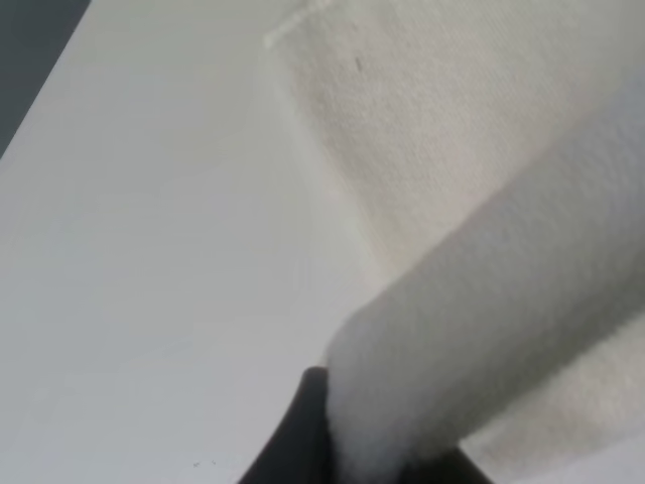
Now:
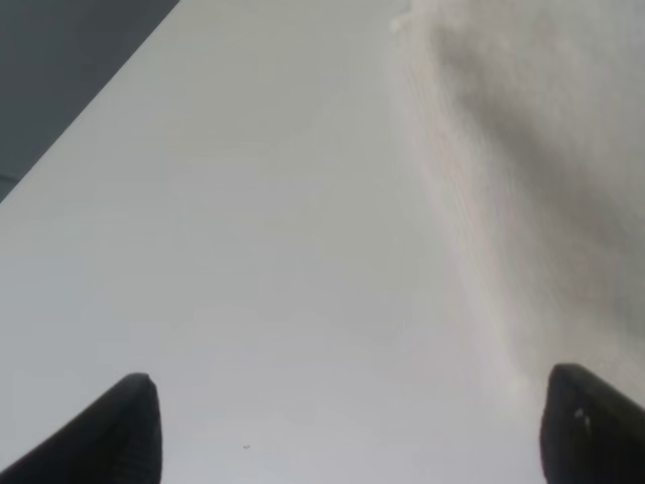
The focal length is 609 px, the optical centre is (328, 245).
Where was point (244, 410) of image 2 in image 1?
[194, 420]
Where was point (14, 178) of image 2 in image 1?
out of view
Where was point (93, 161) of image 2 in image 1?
[26, 200]
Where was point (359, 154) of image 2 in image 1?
[265, 159]
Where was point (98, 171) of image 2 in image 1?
[32, 209]
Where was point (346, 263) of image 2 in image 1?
[267, 266]
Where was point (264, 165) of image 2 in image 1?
[181, 182]
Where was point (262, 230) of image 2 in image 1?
[187, 245]
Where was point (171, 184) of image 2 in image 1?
[99, 211]
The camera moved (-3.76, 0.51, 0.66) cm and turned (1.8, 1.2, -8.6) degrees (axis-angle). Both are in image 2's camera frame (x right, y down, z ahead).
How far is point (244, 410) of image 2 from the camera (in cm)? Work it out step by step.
Match in image 1: (194, 420)
Lens distortion: small
With the camera's turn undone = (194, 420) rotated by (-1.8, -1.2, 8.6) degrees = (153, 418)
Disparity in x = 153 - 244 = -91 px
Pixels from centre = 153 - 328 = -175 px
Depth = (focal length × move right - pixels from centre × move ahead) / disparity = (609 × (-3.76) - (-175) × 0.66) / (-91) = (-2289.84 - (-115.5)) / (-91) = -2174.34 / (-91) = 23.9 cm
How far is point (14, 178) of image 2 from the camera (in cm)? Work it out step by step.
Match in image 1: out of view, so can't triangulate
Depth ≈ 32.1 cm
